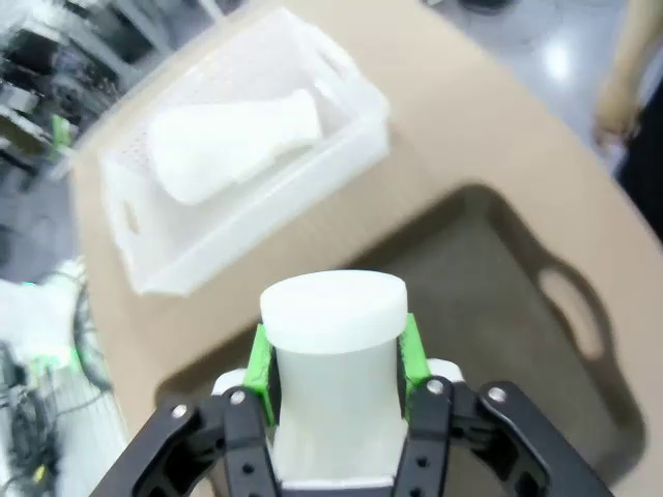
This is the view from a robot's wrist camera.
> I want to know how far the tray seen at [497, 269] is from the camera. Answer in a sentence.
Measured from the camera, the tray seen at [497, 269] is 31.2 centimetres away.
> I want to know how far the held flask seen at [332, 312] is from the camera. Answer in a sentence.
Measured from the camera, the held flask seen at [332, 312] is 11.2 centimetres away.
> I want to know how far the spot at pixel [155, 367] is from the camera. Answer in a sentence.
Measured from the camera, the spot at pixel [155, 367] is 38.4 centimetres away.
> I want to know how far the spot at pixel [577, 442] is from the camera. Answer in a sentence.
Measured from the camera, the spot at pixel [577, 442] is 24.2 centimetres away.
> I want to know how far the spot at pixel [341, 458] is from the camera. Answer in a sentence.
Measured from the camera, the spot at pixel [341, 458] is 11.7 centimetres away.
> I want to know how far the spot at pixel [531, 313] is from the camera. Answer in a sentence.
Measured from the camera, the spot at pixel [531, 313] is 29.1 centimetres away.
